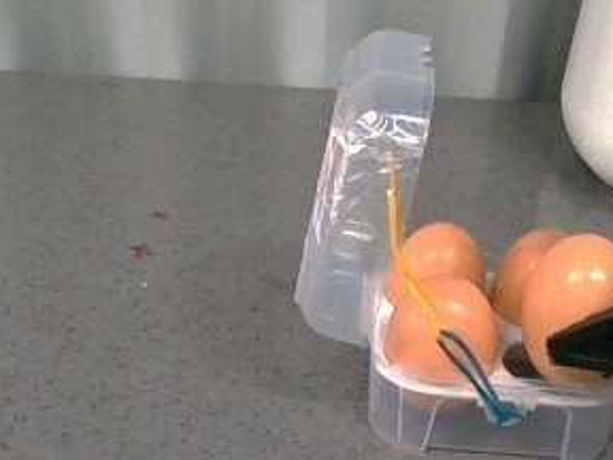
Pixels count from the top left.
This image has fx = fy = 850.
Any box in view? (Y/N)
=> Y
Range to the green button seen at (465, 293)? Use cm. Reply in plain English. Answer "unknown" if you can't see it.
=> unknown
